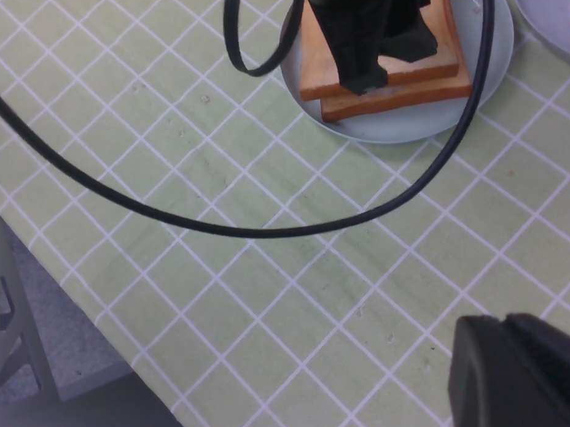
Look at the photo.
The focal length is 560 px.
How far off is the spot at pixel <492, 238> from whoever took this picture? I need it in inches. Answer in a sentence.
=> In camera coordinates, the spot at pixel <492, 238> has a depth of 16.4 in.
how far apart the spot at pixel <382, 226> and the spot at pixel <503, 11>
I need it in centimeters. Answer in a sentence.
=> Measured in 3D, the distance from the spot at pixel <382, 226> to the spot at pixel <503, 11> is 20.2 cm.
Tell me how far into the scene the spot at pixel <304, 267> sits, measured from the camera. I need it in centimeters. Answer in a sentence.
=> The spot at pixel <304, 267> lies at roughly 43.6 cm from the camera.
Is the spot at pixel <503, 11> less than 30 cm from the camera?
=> No
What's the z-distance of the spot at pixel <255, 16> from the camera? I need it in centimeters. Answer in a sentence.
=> The camera is separated from the spot at pixel <255, 16> by 52.4 cm.
